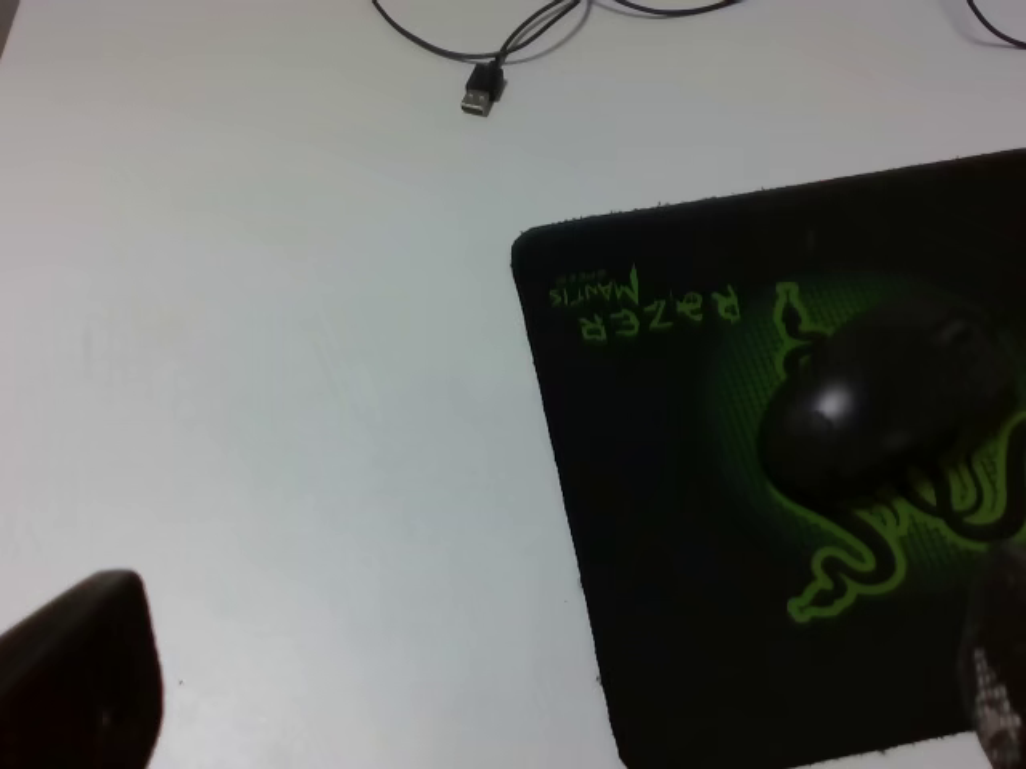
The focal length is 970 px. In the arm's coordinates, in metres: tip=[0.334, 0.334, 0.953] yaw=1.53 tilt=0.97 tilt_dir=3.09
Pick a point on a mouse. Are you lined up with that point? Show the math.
Mouse: at (874, 402)
Where the gripper would land if lowered vertically: below the picture
Error right in the picture ≈ 0.129 m
Error up in the picture ≈ 0.144 m
Picture right, in the arm's axes = (cos(yaw), sin(yaw)) = (cos(1.53), sin(1.53)) = (0.041, 0.999)
Picture up, in the arm's axes = (-sin(yaw), cos(yaw)) = (-0.999, 0.041)
Move = error right · picture right + error up · picture up = 0.129 · (0.041, 0.999) + 0.144 · (-0.999, 0.041) = (-0.139, 0.135) m
Target = tip + move = (0.334, 0.334) + (-0.139, 0.135) = (0.195, 0.469) m
Length of the move = √((-0.139)² + 0.135²) = 0.194 m
Lined up (within 0.02 m)? 0.194 ≥ 0.02, so no
